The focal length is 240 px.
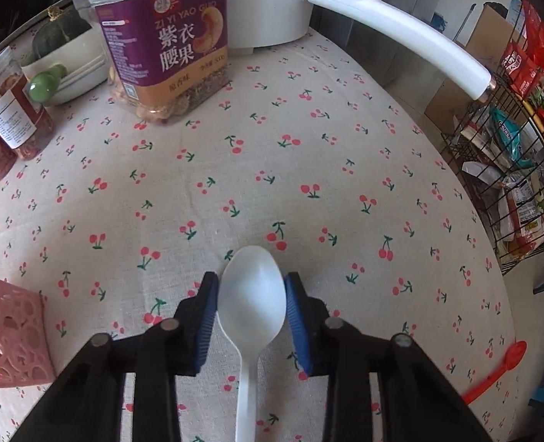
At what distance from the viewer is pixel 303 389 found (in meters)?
0.106

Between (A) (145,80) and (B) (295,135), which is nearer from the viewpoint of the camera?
(A) (145,80)

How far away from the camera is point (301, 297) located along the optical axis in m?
0.100

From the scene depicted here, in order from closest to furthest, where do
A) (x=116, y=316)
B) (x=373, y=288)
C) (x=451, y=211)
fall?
(x=116, y=316)
(x=373, y=288)
(x=451, y=211)

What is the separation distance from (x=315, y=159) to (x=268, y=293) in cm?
10.2

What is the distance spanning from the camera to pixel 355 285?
0.440ft

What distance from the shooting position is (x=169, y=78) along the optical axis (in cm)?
13.2

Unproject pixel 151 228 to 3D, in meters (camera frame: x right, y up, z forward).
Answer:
(-0.075, -0.005, 0.134)

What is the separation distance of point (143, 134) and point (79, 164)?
0.063 metres

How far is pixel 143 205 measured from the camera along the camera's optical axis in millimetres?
139

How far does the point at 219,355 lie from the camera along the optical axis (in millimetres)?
110

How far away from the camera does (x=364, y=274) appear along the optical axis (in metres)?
0.137

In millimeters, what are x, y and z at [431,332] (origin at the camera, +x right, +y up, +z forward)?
(113, -76, 123)

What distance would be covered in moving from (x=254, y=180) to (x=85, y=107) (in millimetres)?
205

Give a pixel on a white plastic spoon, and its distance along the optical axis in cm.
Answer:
(251, 310), 11.8 cm

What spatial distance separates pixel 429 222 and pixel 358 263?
0.256 feet

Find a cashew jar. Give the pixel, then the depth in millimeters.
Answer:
[169, 44], 110 millimeters

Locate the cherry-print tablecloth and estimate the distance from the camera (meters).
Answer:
(299, 164), 0.165 meters

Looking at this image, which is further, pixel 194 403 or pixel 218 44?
pixel 218 44

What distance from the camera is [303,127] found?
0.180 metres
